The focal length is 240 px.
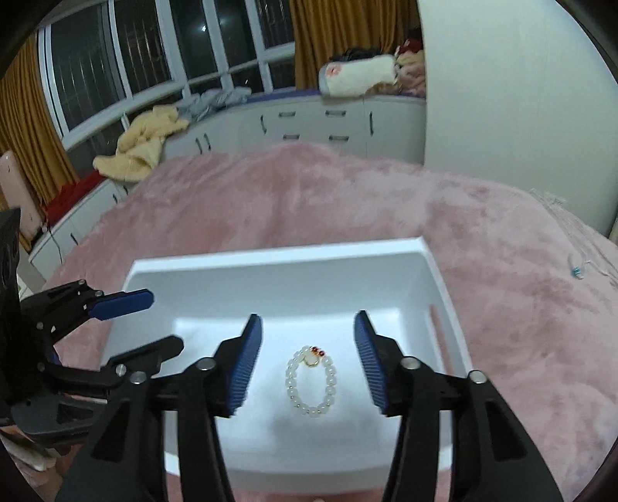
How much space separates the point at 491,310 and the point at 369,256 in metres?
0.187

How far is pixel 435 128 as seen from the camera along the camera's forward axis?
0.758m

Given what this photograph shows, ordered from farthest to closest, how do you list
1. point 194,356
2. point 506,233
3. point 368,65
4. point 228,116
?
point 228,116
point 368,65
point 506,233
point 194,356

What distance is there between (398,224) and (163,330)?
355mm

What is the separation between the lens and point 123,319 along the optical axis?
0.168 meters

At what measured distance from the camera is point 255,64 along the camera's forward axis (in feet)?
5.547

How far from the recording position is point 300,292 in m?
0.225

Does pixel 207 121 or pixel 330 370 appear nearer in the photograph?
pixel 330 370

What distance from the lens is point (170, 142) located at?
1.198 metres

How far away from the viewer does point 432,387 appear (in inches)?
2.40

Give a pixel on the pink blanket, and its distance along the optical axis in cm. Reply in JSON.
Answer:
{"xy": [386, 201], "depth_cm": 38.7}

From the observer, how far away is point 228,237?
0.336 meters

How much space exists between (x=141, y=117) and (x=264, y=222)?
5.060ft

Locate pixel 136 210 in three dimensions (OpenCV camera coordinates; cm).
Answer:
(-52.7, -14.3, 57.6)

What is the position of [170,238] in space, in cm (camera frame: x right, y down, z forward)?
(-22.2, -3.0, 33.3)

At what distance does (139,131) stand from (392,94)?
1502 millimetres

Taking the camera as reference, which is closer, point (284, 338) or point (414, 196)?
point (284, 338)

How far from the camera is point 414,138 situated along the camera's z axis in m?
1.103
